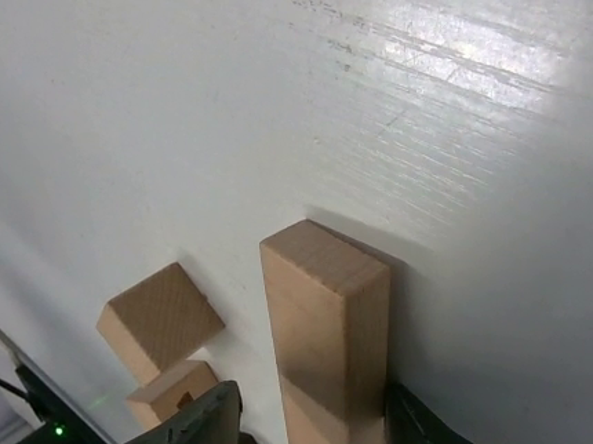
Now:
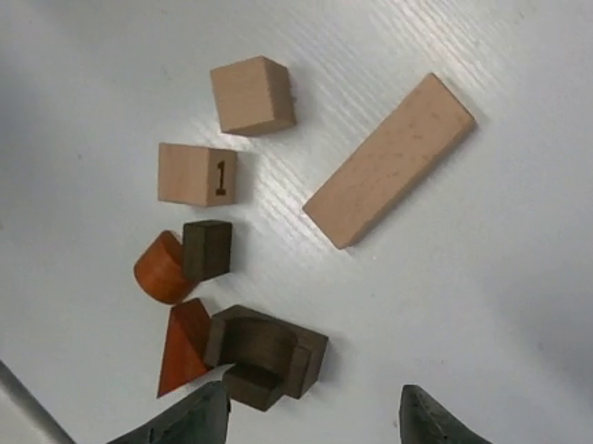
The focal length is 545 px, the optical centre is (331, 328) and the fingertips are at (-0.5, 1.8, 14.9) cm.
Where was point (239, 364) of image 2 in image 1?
out of view
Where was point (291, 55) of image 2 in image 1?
[171, 248]
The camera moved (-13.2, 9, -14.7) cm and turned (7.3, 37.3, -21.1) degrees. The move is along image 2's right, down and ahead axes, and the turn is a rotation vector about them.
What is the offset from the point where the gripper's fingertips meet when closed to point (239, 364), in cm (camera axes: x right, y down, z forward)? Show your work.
In image 1: out of view, so can't triangulate
Estimated depth ≈ 30.8 cm
Right of the camera = (x − centre x) × depth ÷ focal length = (239 − 331) × 30.8 ÷ 545 = -5.2 cm
Down from the camera = (y − centre y) × depth ÷ focal length = (364 − 328) × 30.8 ÷ 545 = 2.0 cm
Offset = (right, down, depth) − fingertips = (-5.2, 2.0, 30.8) − (-0.5, 1.8, 14.9) = (-4.7, 0.2, 15.9) cm
If I closed now, would that point be between the fingertips? no
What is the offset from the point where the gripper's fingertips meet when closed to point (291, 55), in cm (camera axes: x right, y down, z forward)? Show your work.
In image 1: (171, 248)
Lens distortion: small
With the camera's turn undone = (171, 248) rotated by (-7.3, -37.3, 21.1) degrees = (-320, 125)
Shift in x = -320 − 291 = -611 px
Pixels from centre = -320 − 331 = -651 px
Depth = (focal length × move right − pixels from centre × move ahead) ÷ shift = (545 × (-13.2) − (-651) × (-14.7)) ÷ (-611) = (-7194 − 9569.7) ÷ (-611) = -16763.7 ÷ (-611) = 27.4 cm
Right of the camera = (x − centre x) × depth ÷ focal length = (291 − 331) × 27.4 ÷ 545 = -2.0 cm
Down from the camera = (y − centre y) × depth ÷ focal length = (55 − 328) × 27.4 ÷ 545 = -13.7 cm
Offset = (right, down, depth) − fingertips = (-2.0, -13.7, 27.4) − (-0.5, 1.8, 14.9) = (-1.5, -15.5, 12.5) cm
If I closed now, would that point be between the fingertips? no
